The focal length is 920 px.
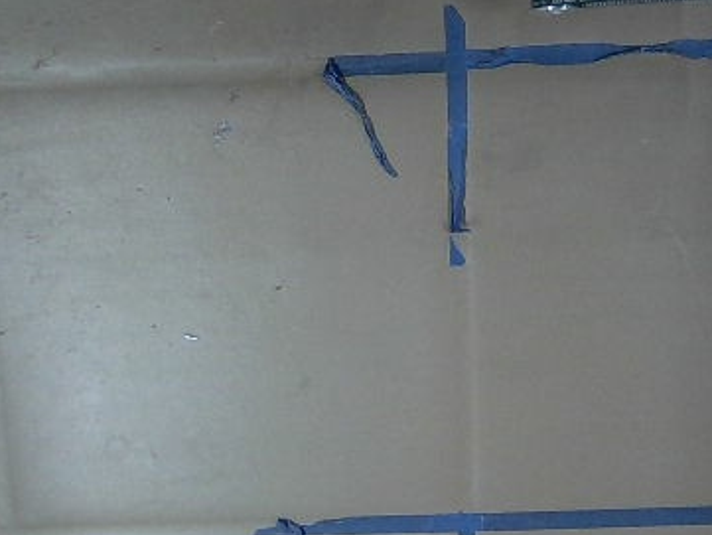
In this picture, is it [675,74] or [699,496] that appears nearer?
[675,74]

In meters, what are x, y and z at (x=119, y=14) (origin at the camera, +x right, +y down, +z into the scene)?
(-0.117, -0.125, 0.454)

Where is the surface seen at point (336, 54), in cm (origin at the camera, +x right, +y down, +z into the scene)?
(-1.0, -10.5, 45.2)

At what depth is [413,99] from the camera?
1.490ft

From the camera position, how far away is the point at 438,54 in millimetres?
450

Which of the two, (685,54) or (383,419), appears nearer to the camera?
(685,54)

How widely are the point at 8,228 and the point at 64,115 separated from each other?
0.214ft

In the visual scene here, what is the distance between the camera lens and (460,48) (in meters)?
0.449

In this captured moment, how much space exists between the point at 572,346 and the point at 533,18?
0.543 ft

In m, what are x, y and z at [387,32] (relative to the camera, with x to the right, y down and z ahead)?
(0.016, -0.115, 0.449)

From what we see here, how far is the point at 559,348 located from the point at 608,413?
4.3cm

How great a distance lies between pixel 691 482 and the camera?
1.568ft

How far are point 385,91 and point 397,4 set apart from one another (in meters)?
0.042

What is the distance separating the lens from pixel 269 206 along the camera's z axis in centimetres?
46.6

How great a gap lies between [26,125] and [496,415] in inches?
11.09

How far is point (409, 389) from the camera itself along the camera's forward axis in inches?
18.81

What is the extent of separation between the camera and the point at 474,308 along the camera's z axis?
0.469 metres

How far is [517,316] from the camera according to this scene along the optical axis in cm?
46.9

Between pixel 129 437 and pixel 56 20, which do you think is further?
pixel 129 437

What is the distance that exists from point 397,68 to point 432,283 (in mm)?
109

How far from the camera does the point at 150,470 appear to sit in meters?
0.492
